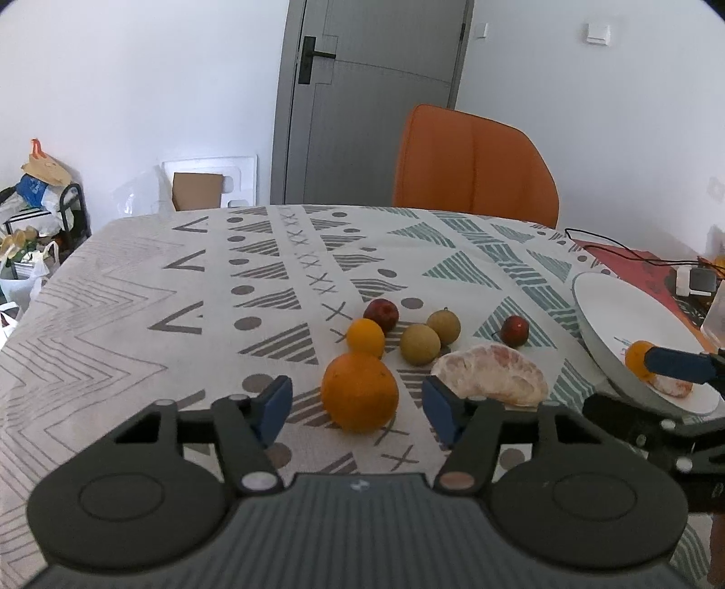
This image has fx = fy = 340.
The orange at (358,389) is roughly four centimetres across.
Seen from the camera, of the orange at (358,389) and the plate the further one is the plate.
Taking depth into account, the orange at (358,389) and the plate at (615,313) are thirty-one centimetres apart.
